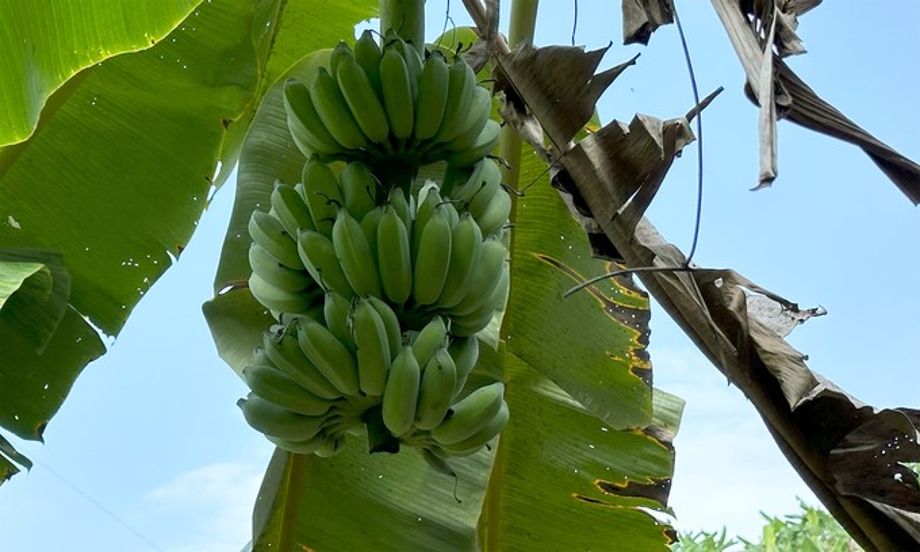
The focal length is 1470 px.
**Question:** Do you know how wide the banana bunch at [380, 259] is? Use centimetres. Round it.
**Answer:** around 33 cm

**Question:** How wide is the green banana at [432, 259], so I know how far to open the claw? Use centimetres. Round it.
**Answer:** around 4 cm

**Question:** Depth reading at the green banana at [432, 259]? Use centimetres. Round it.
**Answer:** around 185 cm

